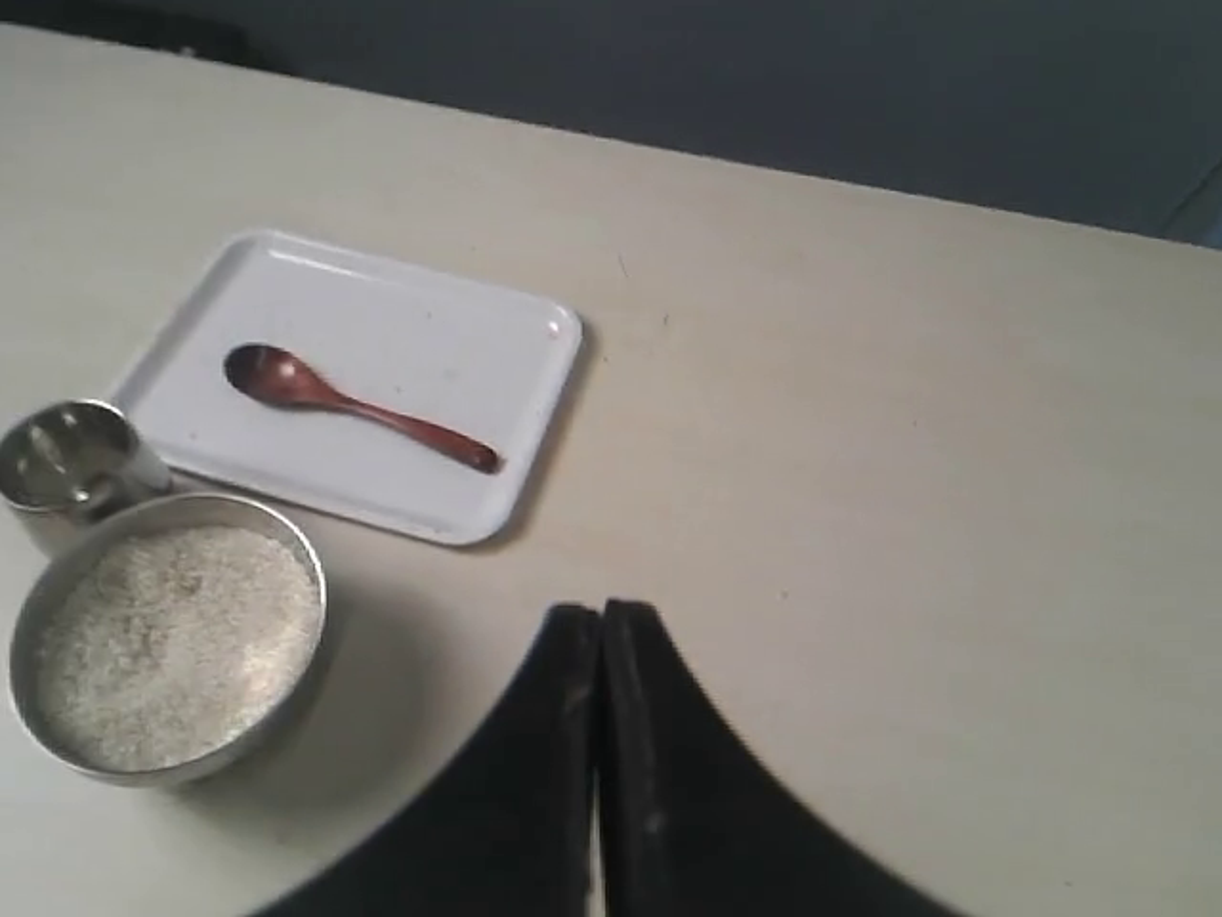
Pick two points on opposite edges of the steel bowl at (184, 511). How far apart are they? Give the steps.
Real size ≈ 13.5 cm
Edges: (168, 497), (168, 786)
Apparent size = 786 - 497 = 289 px
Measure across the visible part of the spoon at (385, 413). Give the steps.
Real size ≈ 18.2 cm
Edges: (225, 360), (493, 450)
Apparent size = sqrt((493 - 225)^2 + (450 - 360)^2) = 283 px
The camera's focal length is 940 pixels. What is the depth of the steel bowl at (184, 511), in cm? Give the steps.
Depth = focal length * real size / apparent size = 940 * 13.5 / 289 = 43.9 cm
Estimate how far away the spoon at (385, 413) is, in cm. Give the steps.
Depth = focal length * real size / apparent size = 940 * 18.2 / 283 = 60.5 cm
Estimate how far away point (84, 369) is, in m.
0.601
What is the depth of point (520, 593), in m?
0.523
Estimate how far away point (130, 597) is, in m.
0.464
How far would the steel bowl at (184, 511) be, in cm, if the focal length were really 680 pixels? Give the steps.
Depth = focal length * real size / apparent size = 680 * 13.5 / 289 = 31.8 cm
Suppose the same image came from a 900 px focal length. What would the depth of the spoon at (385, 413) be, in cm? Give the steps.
Depth = focal length * real size / apparent size = 900 * 18.2 / 283 = 57.9 cm
